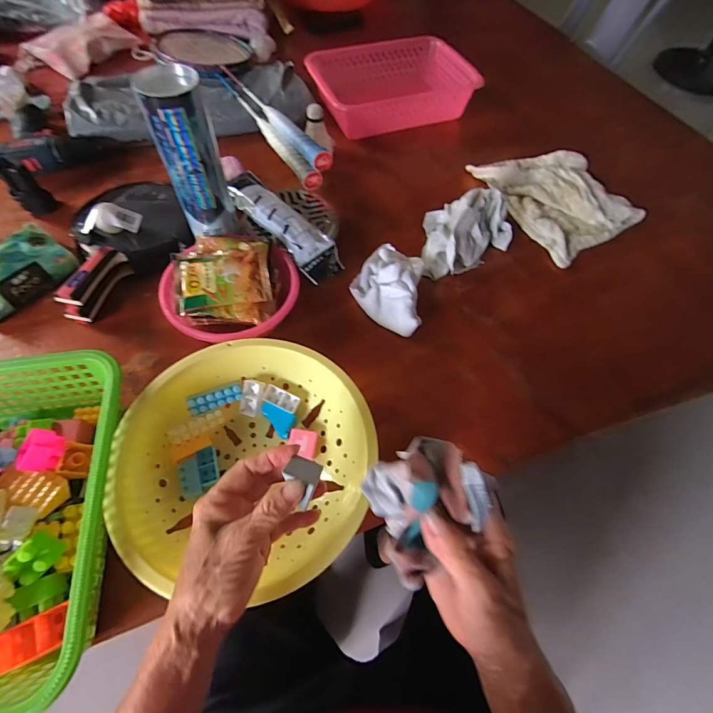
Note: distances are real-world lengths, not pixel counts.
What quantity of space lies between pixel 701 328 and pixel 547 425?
2.125ft

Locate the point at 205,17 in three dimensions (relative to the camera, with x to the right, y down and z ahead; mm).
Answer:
(-343, -771, 867)

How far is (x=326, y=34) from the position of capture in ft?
3.219

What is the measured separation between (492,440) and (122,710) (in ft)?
1.292

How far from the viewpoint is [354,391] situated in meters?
0.408

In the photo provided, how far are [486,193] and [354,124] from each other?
29.5 centimetres

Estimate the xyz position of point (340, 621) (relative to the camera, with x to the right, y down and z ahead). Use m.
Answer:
(-0.032, 0.528, 0.758)

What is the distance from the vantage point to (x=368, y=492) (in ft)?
0.928

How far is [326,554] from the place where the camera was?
13.07 inches

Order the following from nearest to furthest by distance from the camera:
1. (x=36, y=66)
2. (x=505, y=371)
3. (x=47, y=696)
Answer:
(x=47, y=696) < (x=505, y=371) < (x=36, y=66)

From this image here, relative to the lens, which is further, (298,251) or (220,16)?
(220,16)

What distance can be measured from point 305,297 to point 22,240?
377 millimetres

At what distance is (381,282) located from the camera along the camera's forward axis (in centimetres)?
52.6

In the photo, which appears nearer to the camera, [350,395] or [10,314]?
[350,395]

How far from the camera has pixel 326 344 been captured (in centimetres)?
50.8

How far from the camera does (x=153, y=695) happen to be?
23.5 centimetres

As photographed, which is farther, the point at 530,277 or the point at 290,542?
the point at 530,277

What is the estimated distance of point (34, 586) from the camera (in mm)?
333

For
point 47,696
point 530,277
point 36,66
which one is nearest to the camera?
point 47,696

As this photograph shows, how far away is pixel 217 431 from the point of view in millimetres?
441

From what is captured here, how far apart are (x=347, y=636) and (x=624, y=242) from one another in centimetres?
87.6

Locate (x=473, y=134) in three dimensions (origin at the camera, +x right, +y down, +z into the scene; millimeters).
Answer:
(232, -441, 756)

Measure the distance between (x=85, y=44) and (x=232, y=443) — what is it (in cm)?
95.5
